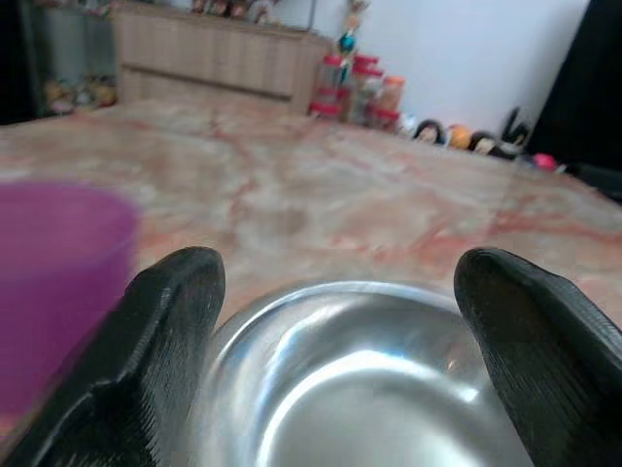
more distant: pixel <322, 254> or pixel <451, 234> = pixel <451, 234>
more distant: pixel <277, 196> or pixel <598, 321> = pixel <277, 196>
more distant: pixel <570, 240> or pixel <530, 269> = pixel <570, 240>
